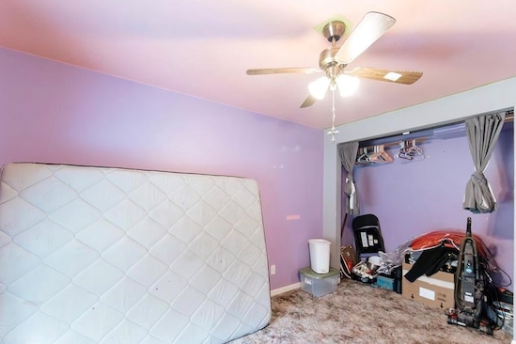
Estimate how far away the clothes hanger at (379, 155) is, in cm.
382.8
